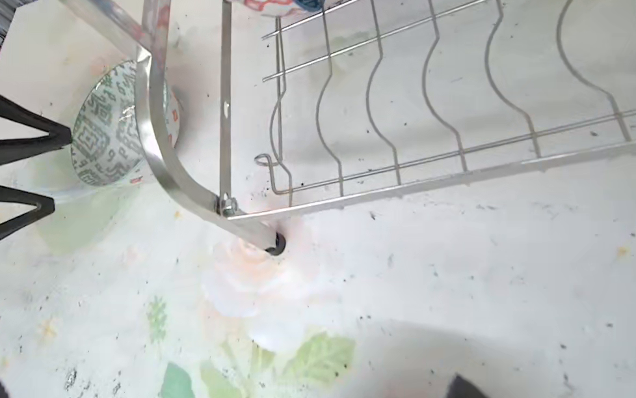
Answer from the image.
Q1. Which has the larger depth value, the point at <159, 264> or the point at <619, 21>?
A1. That's the point at <159, 264>.

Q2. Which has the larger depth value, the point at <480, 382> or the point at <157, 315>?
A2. That's the point at <157, 315>.

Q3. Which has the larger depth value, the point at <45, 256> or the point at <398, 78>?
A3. That's the point at <45, 256>.

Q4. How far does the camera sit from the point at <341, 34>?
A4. Approximately 365 millimeters.

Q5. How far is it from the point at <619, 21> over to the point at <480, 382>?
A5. 213 millimeters

